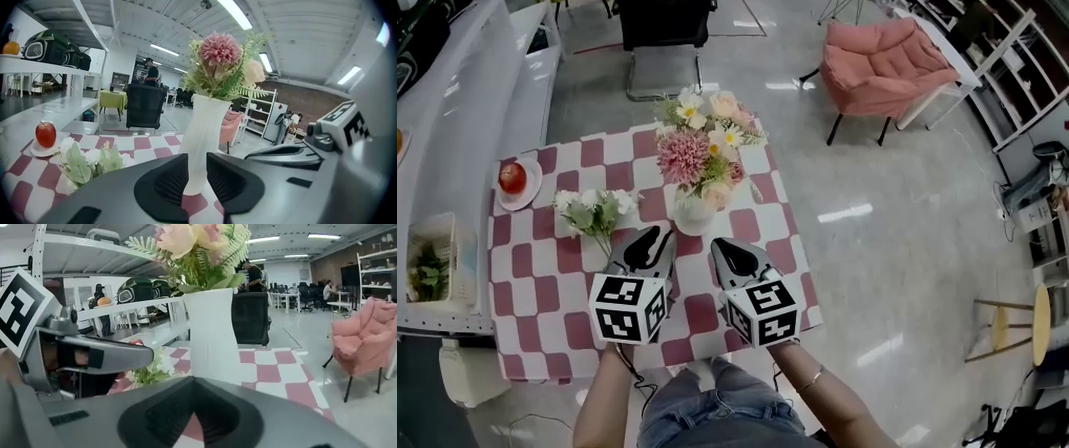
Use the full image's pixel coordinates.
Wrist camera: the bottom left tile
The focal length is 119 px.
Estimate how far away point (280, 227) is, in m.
2.672
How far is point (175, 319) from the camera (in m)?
2.301
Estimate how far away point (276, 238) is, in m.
2.688
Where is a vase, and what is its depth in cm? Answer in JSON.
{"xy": [213, 332], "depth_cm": 16.2}
